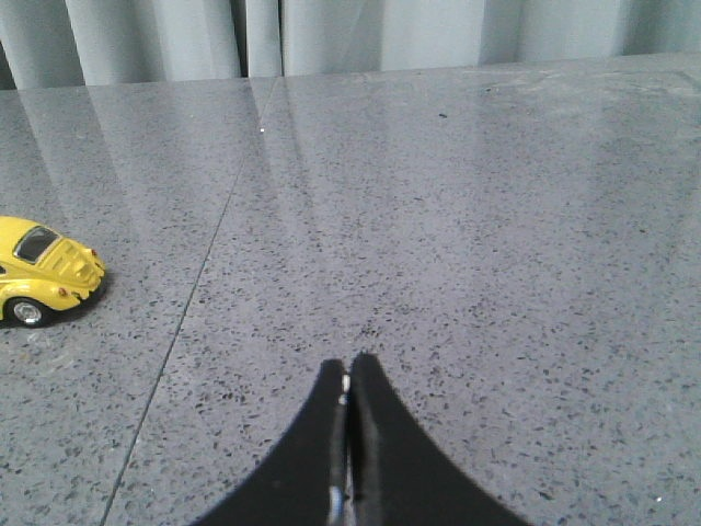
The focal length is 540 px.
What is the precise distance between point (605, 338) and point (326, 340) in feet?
0.377

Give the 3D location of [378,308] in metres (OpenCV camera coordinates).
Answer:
(0.014, 0.027, 0.248)

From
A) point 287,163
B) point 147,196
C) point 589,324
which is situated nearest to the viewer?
point 589,324

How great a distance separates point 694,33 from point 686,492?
0.678m

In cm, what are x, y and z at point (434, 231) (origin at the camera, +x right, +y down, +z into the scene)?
(5.0, -1.0, 30.7)

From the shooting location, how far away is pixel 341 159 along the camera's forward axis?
411 mm

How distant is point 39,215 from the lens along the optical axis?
35.0 cm

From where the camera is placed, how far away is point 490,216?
0.319m

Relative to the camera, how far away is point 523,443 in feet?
0.591

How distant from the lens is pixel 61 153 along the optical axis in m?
0.450

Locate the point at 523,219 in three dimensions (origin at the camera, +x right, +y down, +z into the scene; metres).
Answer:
(0.102, -0.018, 0.315)

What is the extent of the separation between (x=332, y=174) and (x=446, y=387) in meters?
0.217

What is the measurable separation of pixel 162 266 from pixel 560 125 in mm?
340

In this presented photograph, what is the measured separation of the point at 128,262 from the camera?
0.966ft

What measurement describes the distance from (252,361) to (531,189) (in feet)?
0.723

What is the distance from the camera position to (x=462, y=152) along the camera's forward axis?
411mm

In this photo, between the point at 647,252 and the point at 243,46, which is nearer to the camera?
the point at 647,252

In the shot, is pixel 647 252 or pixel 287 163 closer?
pixel 647 252

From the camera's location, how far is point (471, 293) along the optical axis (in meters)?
0.254

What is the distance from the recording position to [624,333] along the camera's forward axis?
22.5 centimetres

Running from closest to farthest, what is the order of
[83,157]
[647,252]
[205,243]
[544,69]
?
1. [647,252]
2. [205,243]
3. [83,157]
4. [544,69]

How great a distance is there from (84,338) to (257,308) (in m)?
0.076

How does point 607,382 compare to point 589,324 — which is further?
point 589,324
